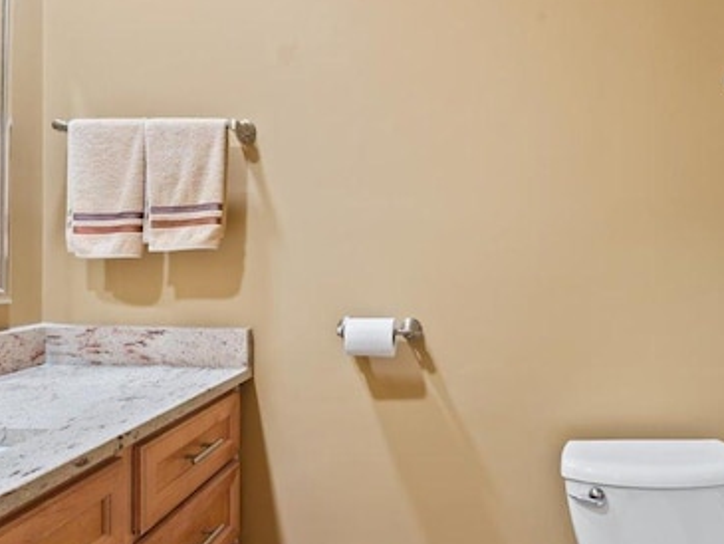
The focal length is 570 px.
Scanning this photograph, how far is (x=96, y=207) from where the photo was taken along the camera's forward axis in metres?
1.56

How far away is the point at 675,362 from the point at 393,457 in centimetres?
78

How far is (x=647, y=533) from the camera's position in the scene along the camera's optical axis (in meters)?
1.26

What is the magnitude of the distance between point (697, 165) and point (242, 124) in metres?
1.19

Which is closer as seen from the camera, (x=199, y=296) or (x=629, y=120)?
(x=629, y=120)

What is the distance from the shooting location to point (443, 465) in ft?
5.04

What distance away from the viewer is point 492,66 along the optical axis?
1.42m

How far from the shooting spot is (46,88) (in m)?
1.67

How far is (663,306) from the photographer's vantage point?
1.39 meters

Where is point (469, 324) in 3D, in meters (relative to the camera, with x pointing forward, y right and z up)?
(1.49, 0.29, -0.14)

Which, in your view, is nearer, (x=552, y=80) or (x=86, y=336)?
(x=552, y=80)

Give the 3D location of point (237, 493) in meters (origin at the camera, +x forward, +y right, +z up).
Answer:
(1.60, -0.30, -0.56)

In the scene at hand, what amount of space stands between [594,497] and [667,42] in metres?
1.14

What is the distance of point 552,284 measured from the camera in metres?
1.44

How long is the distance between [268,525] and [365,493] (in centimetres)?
27

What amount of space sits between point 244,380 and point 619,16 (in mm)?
1364

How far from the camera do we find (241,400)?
1617 mm

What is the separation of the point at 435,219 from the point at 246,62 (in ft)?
2.16

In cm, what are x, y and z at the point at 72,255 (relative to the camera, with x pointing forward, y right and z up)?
(169, -75, 6)

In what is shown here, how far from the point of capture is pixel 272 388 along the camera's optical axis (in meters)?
1.61
